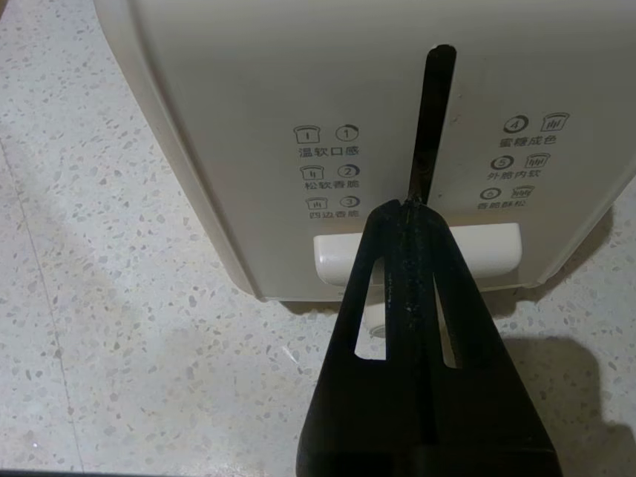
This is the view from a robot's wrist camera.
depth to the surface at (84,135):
27.2 centimeters
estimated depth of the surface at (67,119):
27.8 centimeters
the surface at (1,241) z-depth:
24.7 centimeters
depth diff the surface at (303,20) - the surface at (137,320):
-14.7 centimeters
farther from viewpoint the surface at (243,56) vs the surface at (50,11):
The surface at (50,11)
